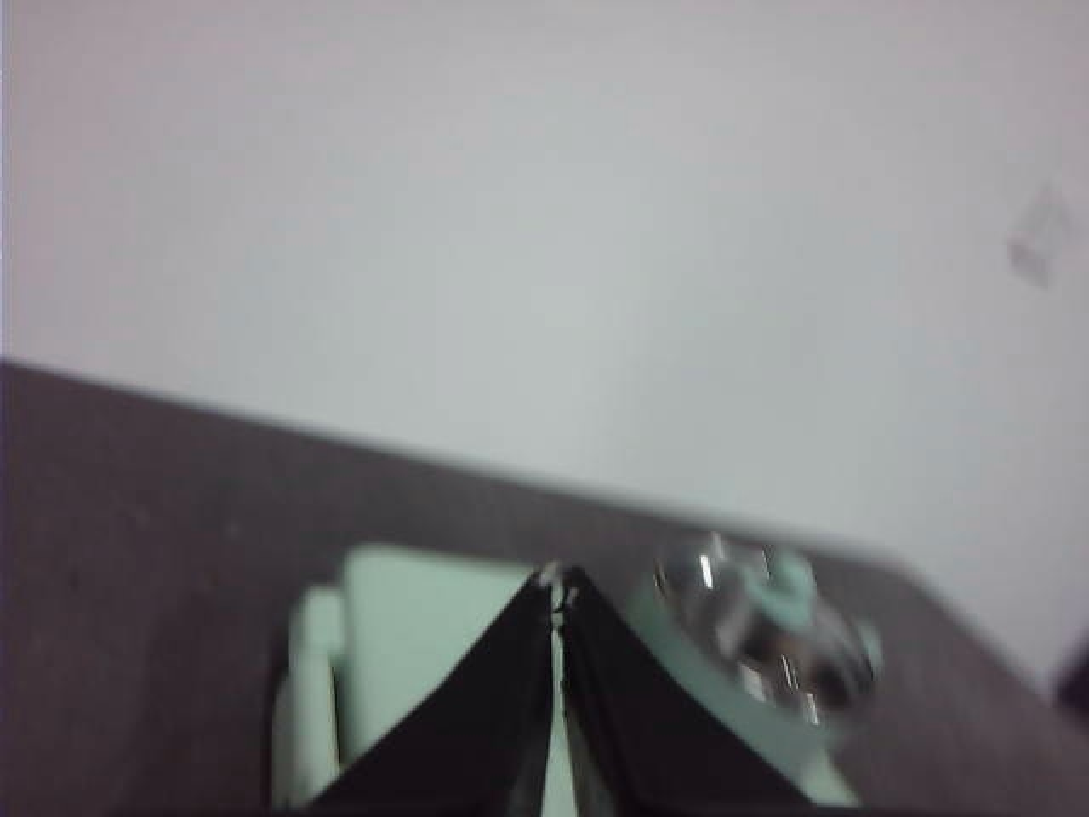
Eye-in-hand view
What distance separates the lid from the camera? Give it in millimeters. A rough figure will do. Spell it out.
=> four hundred ninety-nine millimetres
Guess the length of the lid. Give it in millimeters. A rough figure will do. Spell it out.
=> one hundred forty-two millimetres
